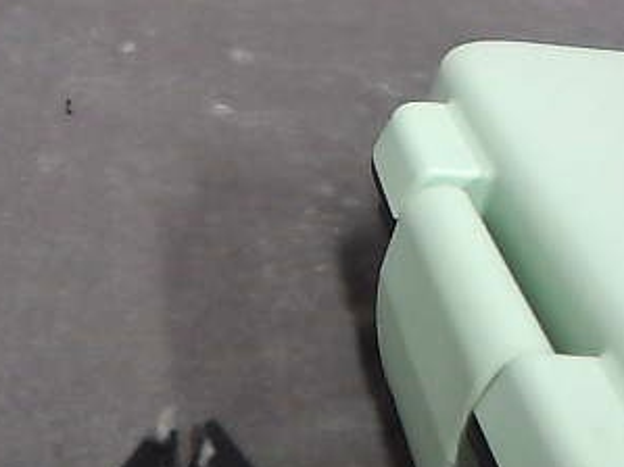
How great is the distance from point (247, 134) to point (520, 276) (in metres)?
0.216

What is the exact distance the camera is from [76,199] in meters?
0.376

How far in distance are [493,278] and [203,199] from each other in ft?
0.573

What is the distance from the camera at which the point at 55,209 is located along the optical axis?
36.8 centimetres

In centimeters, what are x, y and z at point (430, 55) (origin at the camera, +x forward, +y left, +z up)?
(57.1, -6.9, 10.5)

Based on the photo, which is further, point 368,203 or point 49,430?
point 368,203

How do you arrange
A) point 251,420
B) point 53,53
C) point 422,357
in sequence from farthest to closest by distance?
point 53,53, point 251,420, point 422,357

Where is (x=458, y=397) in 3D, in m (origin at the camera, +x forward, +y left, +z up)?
(0.234, -0.034, -0.039)

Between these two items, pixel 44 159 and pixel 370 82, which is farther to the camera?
pixel 370 82

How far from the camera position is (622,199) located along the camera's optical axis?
0.262 m

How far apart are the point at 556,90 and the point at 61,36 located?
11.69 inches

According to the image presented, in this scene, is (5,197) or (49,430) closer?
(49,430)

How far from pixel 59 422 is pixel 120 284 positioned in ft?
0.235

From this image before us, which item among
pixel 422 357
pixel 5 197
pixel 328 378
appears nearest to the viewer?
pixel 422 357

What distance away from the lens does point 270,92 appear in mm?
492

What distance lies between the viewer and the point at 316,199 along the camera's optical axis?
409 mm

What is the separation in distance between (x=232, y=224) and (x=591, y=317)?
0.183 m

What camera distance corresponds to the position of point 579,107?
1.013 feet

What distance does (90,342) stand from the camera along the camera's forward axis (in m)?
0.307

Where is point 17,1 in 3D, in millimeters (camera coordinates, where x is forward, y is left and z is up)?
(543, 173, 138)

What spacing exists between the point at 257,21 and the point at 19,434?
364mm

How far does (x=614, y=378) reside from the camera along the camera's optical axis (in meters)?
0.211

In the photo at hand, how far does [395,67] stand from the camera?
54.7cm
